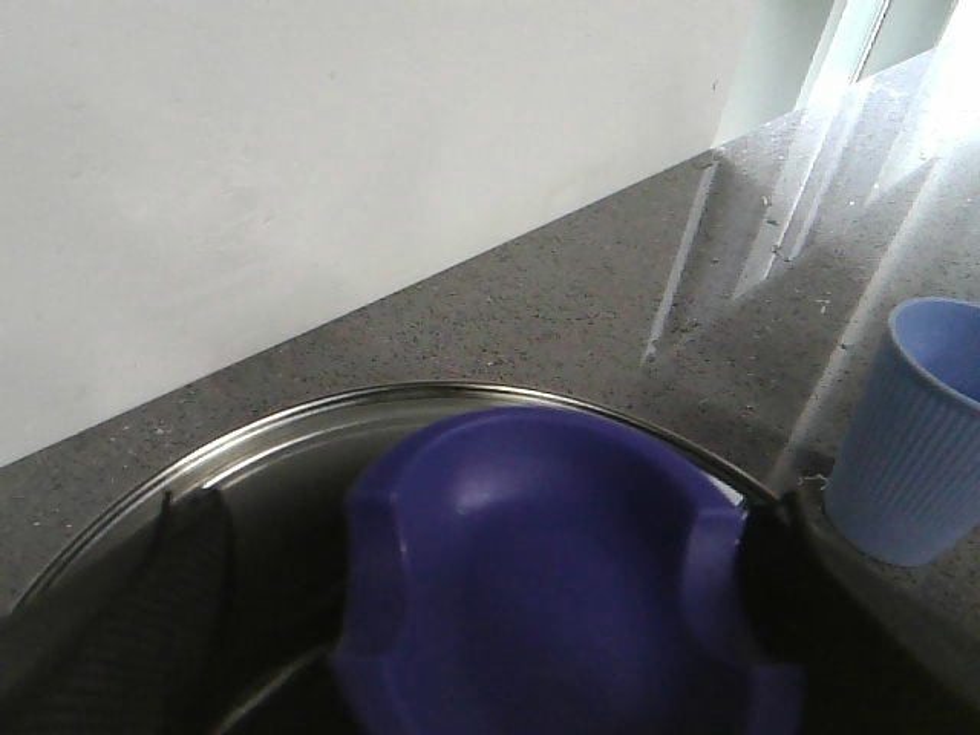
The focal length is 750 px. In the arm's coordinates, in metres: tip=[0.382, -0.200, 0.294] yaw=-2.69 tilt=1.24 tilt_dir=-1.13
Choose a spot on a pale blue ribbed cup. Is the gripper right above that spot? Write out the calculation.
Pale blue ribbed cup: pixel (904, 490)
Going straight down, the gripper lands at: (488, 551)
Gap right in the image ≈ 0.189 m
Gap up in the image ≈ 0.142 m
Image right, in the arm's axes = (cos(yaw), sin(yaw)) = (cos(-2.69), sin(-2.69)) = (-0.900, -0.436)
Image up, in the arm's axes = (-sin(yaw), cos(yaw)) = (0.436, -0.900)
Move = gap right * image right + gap up * image up = 0.189 * (-0.900, -0.436) + 0.142 * (0.436, -0.900) = (-0.108, -0.210) m
New position = tip + move = (0.382, -0.200) + (-0.108, -0.210) = (0.274, -0.410) m
Length of the move = sqrt((-0.108)^2 + (-0.210)^2) = 0.236 m
Lined up (within 0.02 m)? 0.236 >= 0.02, so no
